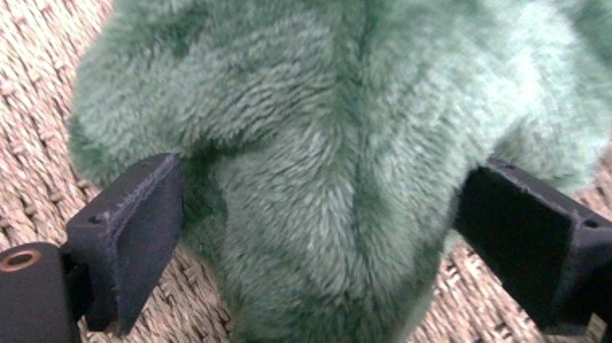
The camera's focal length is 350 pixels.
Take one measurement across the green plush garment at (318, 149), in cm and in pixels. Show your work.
True size ≈ 16.8 cm
Edges: (71, 149), (599, 149)
Size in the image = 599 - 71 = 528 px
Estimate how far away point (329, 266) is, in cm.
8.3
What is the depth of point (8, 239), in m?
0.133
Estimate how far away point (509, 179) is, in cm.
7.8
